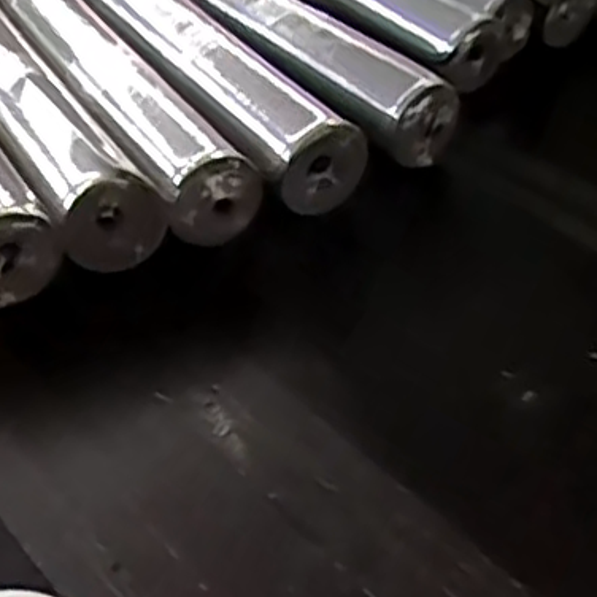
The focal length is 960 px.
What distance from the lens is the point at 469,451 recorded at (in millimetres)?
732

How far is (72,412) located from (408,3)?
746 mm

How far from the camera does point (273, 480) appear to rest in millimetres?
701

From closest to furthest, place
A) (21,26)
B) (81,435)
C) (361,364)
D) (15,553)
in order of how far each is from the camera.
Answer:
1. (15,553)
2. (81,435)
3. (361,364)
4. (21,26)

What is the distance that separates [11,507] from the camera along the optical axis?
0.665 meters

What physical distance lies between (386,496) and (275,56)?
0.618 metres

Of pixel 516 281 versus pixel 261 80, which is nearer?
pixel 516 281

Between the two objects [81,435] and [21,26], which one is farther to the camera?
[21,26]

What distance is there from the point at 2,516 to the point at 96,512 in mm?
64

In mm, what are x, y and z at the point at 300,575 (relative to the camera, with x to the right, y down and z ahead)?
(2, 184, 635)

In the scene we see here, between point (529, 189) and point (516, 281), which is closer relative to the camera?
point (516, 281)

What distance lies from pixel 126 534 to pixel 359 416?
0.668ft

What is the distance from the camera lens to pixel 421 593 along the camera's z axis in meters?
0.629

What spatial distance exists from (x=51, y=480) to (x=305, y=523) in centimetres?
18.5

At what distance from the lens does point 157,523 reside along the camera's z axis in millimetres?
664

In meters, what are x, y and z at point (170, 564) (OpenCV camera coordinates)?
(-0.086, 0.179, 0.640)

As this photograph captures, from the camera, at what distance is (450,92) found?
3.327 feet

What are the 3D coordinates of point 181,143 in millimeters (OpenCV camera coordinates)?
(-111, -147, 919)

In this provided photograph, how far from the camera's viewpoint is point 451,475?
0.728m

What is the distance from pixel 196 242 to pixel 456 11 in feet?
1.697

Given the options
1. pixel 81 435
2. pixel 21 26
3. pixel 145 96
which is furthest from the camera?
pixel 21 26

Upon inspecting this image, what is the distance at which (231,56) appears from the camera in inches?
41.20

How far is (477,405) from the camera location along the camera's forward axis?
763 mm
